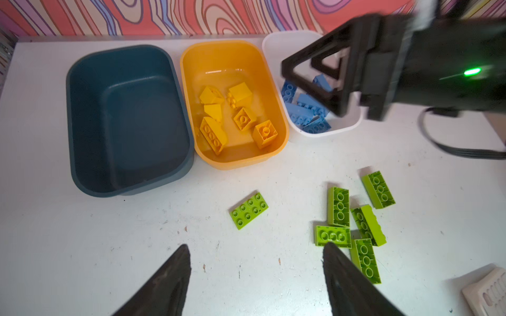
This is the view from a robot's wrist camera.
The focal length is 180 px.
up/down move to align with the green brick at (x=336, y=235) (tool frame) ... 17.1 cm down
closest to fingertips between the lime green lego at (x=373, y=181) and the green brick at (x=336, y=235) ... green brick
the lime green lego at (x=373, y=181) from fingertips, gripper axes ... 23.9 cm to the right / 11.4 cm down / 22.8 cm forward
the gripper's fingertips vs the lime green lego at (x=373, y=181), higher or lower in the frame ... lower
